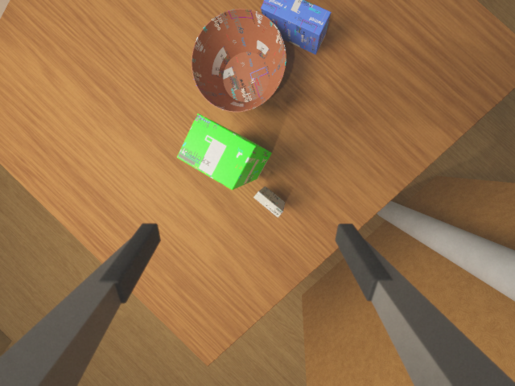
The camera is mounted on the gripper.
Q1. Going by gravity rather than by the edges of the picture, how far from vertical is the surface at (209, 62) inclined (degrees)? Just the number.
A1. 26

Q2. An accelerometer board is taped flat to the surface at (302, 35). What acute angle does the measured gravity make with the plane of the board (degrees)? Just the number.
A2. 0

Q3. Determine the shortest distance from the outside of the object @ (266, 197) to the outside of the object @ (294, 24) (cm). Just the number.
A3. 26.0

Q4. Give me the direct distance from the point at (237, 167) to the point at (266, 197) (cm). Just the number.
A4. 12.5

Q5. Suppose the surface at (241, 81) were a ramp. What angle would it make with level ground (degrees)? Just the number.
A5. 0

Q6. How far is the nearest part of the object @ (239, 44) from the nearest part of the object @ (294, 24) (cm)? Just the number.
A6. 1.1

